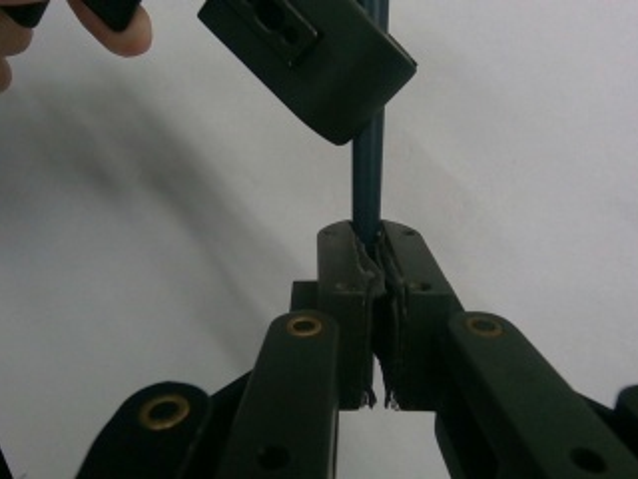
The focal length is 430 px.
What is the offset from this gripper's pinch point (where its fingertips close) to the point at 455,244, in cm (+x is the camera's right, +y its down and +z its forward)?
(5.0, -0.4, 8.0)

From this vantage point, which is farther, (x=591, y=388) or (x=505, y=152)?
(x=505, y=152)

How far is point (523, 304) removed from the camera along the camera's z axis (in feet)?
0.596

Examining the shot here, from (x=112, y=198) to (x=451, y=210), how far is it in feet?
0.495

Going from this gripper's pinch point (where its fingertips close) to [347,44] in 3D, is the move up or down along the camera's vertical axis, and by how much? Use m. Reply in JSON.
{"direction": "up", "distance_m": 0.038}

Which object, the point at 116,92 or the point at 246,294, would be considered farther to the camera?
the point at 116,92

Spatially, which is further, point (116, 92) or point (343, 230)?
point (116, 92)

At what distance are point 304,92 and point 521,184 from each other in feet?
0.554

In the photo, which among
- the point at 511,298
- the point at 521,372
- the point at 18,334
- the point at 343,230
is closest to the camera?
the point at 521,372

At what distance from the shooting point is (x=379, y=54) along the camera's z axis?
0.071m

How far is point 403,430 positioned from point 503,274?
3.12 inches

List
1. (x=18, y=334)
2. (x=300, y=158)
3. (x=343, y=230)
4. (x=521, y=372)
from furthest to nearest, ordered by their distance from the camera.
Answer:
(x=300, y=158), (x=18, y=334), (x=343, y=230), (x=521, y=372)

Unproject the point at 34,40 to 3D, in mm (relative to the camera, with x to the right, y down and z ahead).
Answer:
(-146, -102, 224)

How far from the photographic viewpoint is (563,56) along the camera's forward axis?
9.98 inches

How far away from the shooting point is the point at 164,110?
0.211 m

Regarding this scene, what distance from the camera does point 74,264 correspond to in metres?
0.174

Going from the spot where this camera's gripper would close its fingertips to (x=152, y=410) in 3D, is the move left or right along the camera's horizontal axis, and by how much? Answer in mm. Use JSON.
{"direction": "left", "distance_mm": 32}

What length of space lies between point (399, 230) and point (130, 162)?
143mm

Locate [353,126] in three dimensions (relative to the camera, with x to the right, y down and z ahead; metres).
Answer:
(0.007, -0.022, 0.083)

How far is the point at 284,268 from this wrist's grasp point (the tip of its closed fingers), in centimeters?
7.3

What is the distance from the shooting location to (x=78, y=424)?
15.0cm

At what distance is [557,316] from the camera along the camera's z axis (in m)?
0.181

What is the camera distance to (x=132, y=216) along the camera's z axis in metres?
0.185

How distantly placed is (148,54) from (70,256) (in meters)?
0.115

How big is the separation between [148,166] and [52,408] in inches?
4.07

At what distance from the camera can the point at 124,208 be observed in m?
0.187

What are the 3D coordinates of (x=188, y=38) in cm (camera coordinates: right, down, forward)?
(-7.0, -10.8, 23.3)
